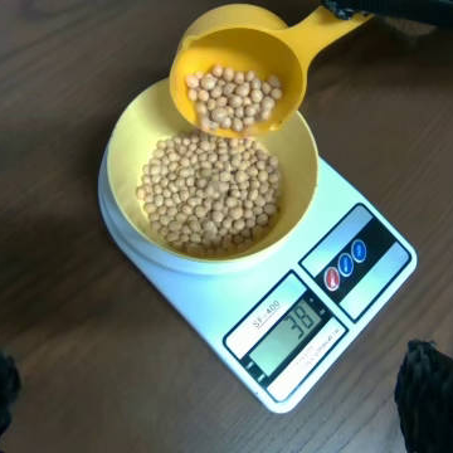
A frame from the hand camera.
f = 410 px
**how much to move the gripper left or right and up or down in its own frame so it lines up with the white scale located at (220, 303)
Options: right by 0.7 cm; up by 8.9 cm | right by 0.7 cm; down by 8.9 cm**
right by 0.7 cm; down by 8.9 cm

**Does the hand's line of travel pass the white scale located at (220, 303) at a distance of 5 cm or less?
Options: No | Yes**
No

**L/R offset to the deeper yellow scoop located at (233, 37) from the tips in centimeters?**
right by 1.0 cm

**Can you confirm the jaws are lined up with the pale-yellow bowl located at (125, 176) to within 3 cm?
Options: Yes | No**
No

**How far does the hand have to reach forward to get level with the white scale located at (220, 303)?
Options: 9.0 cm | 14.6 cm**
14.6 cm

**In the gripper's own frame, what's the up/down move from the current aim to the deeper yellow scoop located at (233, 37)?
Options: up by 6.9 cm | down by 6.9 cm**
up by 6.9 cm

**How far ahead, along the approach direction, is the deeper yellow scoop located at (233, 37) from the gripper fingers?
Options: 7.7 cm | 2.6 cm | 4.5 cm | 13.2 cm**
13.2 cm

